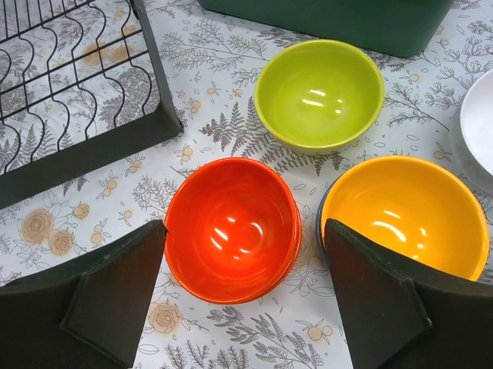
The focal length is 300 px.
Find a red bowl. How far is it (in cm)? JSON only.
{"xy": [232, 226], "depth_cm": 27.4}
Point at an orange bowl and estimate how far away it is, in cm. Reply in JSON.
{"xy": [404, 211], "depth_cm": 24.5}
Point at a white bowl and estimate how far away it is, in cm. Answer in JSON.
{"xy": [477, 123], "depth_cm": 28.6}
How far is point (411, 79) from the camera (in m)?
0.315
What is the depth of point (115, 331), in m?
0.094
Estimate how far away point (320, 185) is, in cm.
29.8
